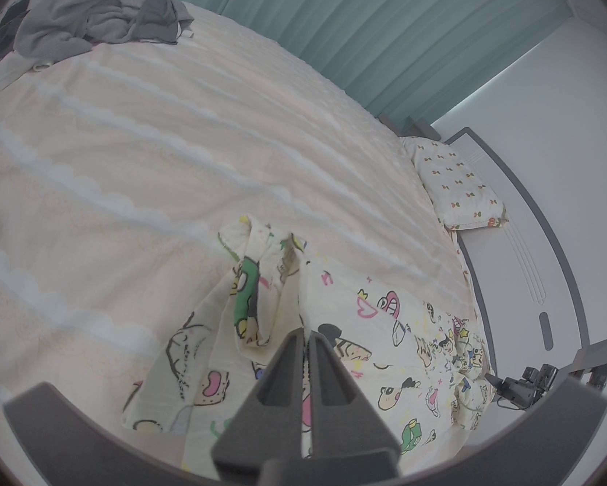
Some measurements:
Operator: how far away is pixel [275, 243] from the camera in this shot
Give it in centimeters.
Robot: 12.5 centimeters
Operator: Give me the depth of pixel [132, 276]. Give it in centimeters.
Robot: 8.6 centimeters
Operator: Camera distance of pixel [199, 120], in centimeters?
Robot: 16.4 centimeters
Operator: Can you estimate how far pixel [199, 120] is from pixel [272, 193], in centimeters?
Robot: 11.8 centimeters
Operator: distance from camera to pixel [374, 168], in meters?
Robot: 0.408 meters
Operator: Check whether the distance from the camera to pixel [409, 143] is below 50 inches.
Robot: Yes
